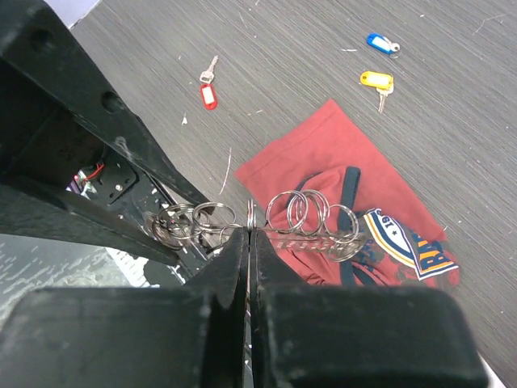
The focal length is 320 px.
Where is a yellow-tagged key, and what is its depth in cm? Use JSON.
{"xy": [370, 78], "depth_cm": 48.6}
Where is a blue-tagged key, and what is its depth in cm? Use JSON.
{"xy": [376, 40], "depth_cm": 49.6}
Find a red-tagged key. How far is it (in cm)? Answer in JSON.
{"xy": [208, 97], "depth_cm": 53.2}
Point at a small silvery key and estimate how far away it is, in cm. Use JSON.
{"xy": [207, 76], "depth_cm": 54.2}
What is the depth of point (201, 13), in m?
0.568
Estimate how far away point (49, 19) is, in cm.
10.1
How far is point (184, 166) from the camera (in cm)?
52.2
